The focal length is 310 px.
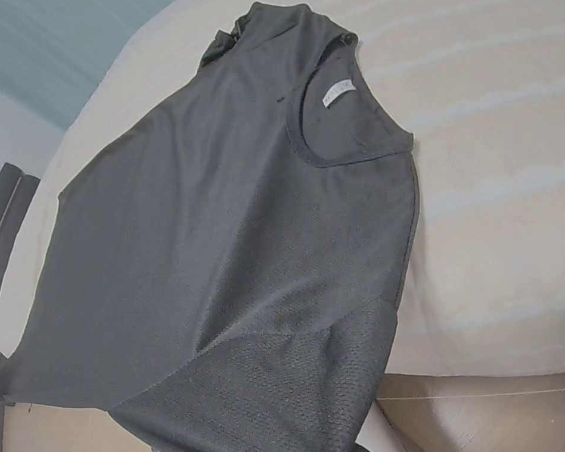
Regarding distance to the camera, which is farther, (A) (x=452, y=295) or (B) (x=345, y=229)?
(B) (x=345, y=229)

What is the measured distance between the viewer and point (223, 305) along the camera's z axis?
0.210 meters

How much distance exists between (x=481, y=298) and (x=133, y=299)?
29.0 cm

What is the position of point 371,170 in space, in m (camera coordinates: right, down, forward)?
(0.060, -0.039, 0.211)

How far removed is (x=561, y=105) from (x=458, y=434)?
1.652 feet

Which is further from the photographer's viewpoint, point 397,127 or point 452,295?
point 397,127

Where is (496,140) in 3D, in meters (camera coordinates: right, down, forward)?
(0.134, -0.063, 0.175)

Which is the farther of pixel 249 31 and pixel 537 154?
pixel 249 31

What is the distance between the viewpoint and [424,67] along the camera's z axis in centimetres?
24.2

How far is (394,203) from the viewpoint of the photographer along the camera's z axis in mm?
189

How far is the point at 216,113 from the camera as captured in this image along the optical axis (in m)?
0.369

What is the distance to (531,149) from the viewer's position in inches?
6.24

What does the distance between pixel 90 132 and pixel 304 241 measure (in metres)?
0.804

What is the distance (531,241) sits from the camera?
136 millimetres

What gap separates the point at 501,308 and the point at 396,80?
20.1 cm

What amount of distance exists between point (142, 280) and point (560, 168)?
13.36 inches

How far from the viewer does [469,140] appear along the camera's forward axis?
7.29 inches

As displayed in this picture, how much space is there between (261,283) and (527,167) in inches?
7.22

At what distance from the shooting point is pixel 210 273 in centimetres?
23.2

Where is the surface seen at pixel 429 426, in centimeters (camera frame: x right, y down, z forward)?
(25.5, 33.9, 42.1)

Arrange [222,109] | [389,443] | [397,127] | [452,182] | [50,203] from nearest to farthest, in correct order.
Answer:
[452,182]
[397,127]
[389,443]
[222,109]
[50,203]

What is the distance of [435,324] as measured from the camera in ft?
0.529

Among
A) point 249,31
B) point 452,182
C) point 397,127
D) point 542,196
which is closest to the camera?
point 542,196
